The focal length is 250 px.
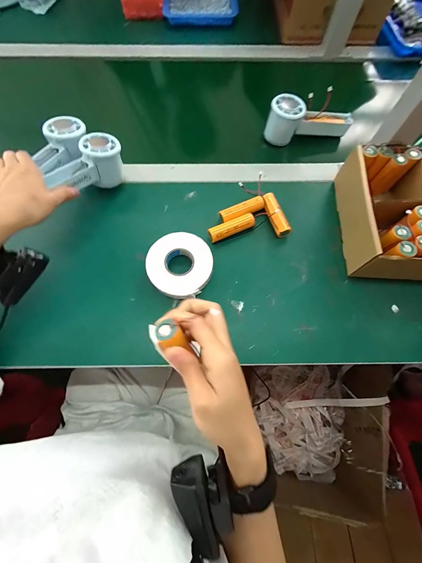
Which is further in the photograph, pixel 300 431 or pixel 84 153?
pixel 300 431

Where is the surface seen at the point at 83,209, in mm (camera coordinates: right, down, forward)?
(-210, -119, 406)

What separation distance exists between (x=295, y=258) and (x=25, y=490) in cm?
38.1

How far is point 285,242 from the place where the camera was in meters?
0.384

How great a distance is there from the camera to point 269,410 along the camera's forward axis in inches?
31.04

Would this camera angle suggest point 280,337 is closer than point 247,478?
No

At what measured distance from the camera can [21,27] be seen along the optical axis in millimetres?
617

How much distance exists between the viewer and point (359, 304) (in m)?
0.352

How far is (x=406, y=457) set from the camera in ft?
2.476

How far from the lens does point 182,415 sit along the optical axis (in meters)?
0.464

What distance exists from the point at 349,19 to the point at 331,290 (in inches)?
22.11

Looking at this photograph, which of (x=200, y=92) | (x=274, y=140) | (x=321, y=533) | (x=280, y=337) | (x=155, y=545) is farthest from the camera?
(x=200, y=92)

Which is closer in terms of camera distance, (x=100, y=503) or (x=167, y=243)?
(x=100, y=503)

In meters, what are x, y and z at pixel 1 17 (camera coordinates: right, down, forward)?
(-0.514, -0.647, 0.604)

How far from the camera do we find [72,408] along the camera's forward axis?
0.432 meters

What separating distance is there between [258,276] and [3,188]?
330mm

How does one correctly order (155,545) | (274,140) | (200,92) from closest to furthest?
(155,545), (274,140), (200,92)

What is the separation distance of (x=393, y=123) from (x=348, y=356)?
0.329 metres

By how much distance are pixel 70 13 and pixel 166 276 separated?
0.823 metres

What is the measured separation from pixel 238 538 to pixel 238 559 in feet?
0.046

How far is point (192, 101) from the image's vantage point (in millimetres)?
912

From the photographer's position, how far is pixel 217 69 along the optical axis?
0.834 metres

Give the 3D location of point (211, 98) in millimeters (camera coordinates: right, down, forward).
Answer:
(1, -683, 918)
